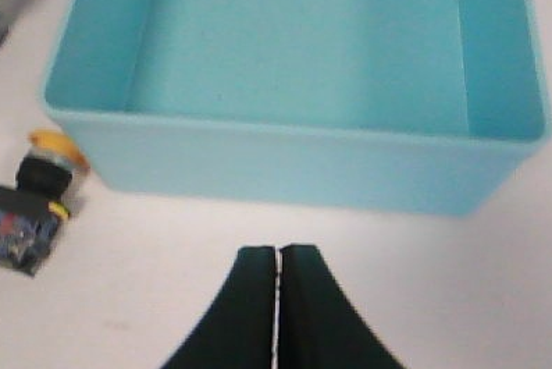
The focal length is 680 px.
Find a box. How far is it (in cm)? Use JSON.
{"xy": [299, 21], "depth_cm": 47.3}
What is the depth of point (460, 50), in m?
0.459
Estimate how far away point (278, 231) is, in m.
0.401
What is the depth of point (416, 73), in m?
0.450
